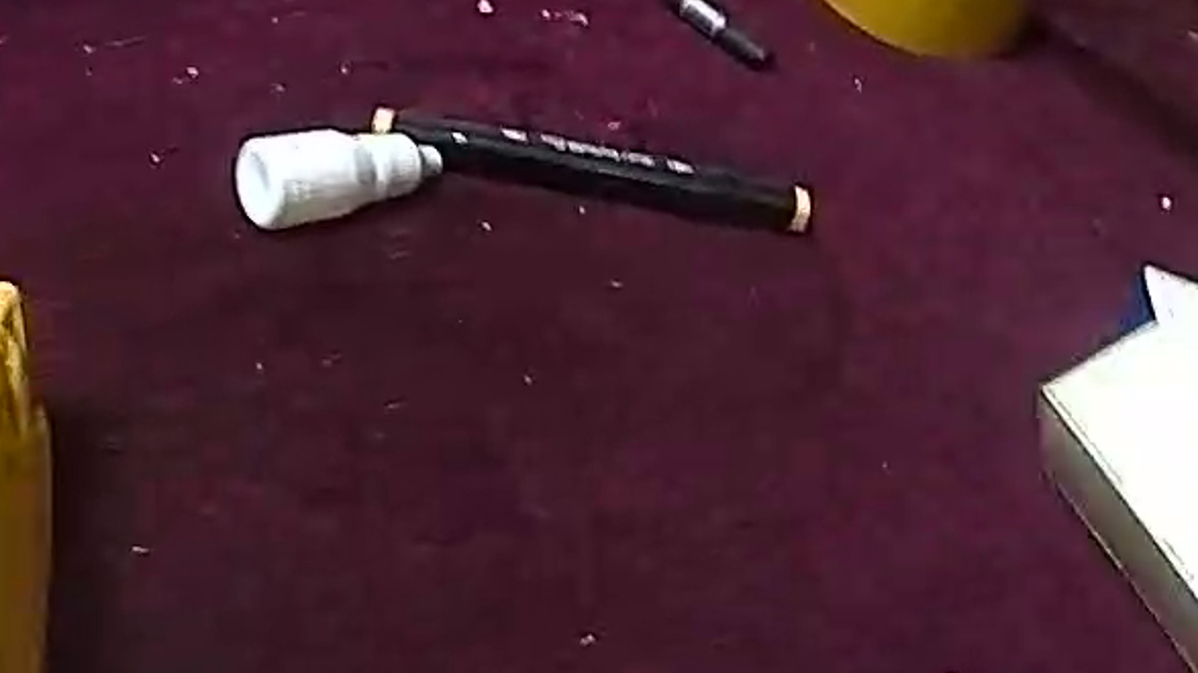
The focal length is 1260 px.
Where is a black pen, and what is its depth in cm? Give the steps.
Position in the image: (525, 156)
Edges: (370, 127), (813, 212)
Size in pixels = √((813 − 370)² + (212 − 127)²) = 451 px
True size ≈ 15.0 cm
Depth = focal length × true size ÷ size in pixels = 1260 × 15.0 ÷ 451 = 41.9 cm
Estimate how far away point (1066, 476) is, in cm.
34.2
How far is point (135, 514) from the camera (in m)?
0.292
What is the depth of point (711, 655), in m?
0.290
